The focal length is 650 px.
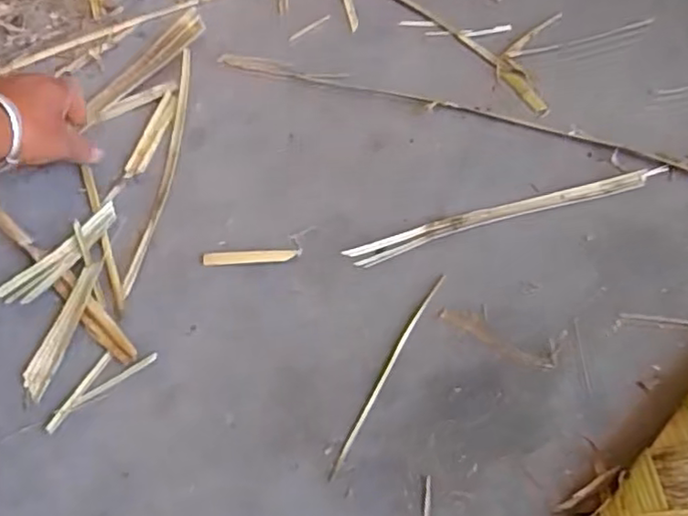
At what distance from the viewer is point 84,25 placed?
0.689 m

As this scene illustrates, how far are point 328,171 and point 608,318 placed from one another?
0.842ft

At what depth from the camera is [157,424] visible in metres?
0.441

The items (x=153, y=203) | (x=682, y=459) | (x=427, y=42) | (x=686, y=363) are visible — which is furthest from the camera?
(x=427, y=42)

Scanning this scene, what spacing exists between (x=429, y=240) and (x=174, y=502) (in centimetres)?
26.7

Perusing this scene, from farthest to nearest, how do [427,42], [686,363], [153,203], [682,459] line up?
[427,42]
[153,203]
[686,363]
[682,459]

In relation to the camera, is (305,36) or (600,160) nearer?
(600,160)

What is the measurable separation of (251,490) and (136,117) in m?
0.369

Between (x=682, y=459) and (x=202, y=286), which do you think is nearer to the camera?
(x=682, y=459)

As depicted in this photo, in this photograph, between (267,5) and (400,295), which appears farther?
(267,5)

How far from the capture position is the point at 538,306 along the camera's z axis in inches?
19.38

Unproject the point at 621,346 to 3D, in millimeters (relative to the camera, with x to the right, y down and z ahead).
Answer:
(202, 64, 474)

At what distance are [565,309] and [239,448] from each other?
10.23 inches

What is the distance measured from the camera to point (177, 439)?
1.425ft

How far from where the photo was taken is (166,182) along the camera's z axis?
561 millimetres

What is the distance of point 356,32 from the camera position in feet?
2.237

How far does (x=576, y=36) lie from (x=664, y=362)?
1.200 ft

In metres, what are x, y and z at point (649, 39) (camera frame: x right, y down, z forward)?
(0.314, -0.225, 0.669)

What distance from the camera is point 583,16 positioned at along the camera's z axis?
2.259 ft

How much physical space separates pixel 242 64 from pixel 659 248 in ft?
1.375

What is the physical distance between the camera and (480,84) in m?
0.629

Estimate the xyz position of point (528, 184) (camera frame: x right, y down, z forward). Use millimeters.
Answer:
(158, -63, 556)

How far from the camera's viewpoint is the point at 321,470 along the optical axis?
421 mm
